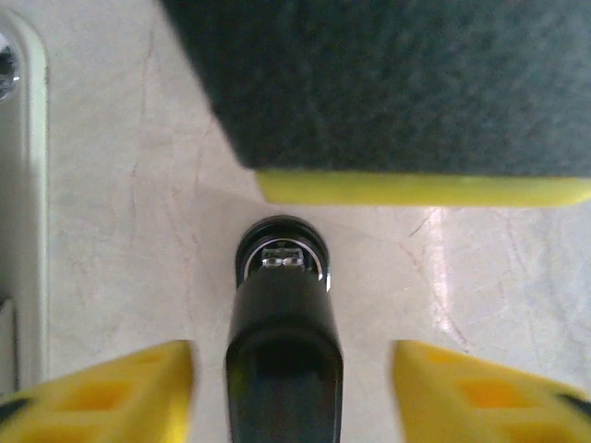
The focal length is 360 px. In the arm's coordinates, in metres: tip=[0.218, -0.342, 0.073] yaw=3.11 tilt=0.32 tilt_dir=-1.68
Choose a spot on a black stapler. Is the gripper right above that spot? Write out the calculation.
Black stapler: pixel (283, 323)
Spot straight below the gripper: (293, 359)
Offset right in the image ~ -0.002 m
Offset up in the image ~ 0.015 m
Image right, in the arm's axes = (cos(yaw), sin(yaw)) = (cos(3.11), sin(3.11)) = (-1.000, 0.032)
Image up, in the arm's axes = (-sin(yaw), cos(yaw)) = (-0.032, -1.000)
Move = offset right * image right + offset up * image up = -0.002 * (-1.000, 0.032) + 0.015 * (-0.032, -1.000) = (0.002, -0.015) m
New position = tip + move = (0.218, -0.342) + (0.002, -0.015) = (0.220, -0.357) m
Distance to move = sqrt(0.002**2 + (-0.015)**2) = 0.015 m
Lined up (within 0.02 m)? 0.015 < 0.02, so yes
